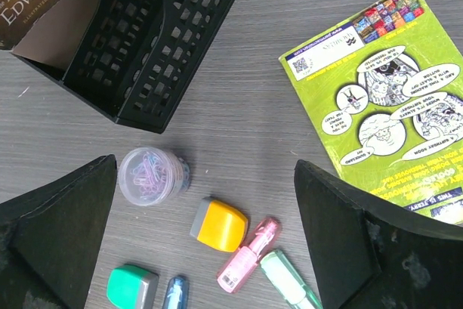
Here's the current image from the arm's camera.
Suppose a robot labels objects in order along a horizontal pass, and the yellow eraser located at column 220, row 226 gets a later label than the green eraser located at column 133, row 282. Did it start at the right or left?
left
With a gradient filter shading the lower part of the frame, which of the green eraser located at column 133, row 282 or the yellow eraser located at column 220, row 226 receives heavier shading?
the green eraser
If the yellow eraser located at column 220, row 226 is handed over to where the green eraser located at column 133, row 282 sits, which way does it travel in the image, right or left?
left
